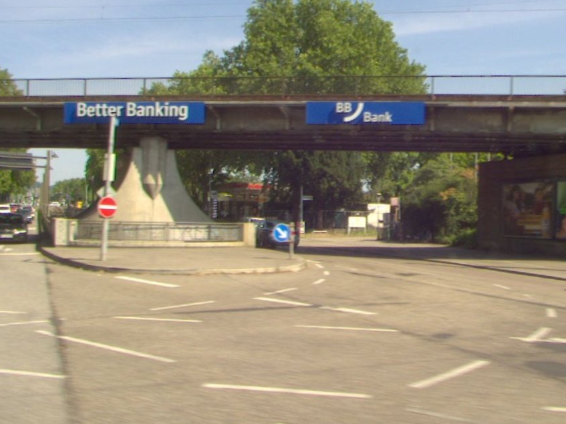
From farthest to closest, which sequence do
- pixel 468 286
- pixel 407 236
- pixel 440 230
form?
pixel 407 236 → pixel 440 230 → pixel 468 286

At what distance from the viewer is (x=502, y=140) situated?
1189 inches

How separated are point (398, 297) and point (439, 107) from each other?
51.4 feet

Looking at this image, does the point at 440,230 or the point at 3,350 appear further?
the point at 440,230

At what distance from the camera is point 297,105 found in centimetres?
2841

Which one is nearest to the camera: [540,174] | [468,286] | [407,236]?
[468,286]

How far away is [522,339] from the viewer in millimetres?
8210

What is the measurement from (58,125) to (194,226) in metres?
9.56

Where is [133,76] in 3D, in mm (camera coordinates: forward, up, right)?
(30338, 5841, -6603)

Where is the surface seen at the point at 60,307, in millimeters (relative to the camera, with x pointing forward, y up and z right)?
(11348, -1532, -3649)

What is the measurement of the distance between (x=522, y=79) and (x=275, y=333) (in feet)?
68.5

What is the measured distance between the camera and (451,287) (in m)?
15.8

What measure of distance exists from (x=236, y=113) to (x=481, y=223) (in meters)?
14.3

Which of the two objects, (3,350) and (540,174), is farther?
(540,174)

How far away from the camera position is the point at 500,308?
11.6m

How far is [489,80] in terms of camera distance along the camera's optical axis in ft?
85.6

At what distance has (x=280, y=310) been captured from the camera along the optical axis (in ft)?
36.1

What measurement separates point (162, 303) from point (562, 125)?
2060 cm

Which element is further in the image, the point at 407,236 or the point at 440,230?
the point at 407,236

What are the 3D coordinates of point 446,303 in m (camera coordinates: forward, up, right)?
(12.18, -1.67, 3.12)

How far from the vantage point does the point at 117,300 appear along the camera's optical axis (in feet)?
39.7

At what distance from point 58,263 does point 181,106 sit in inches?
422

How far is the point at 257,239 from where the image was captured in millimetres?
34567
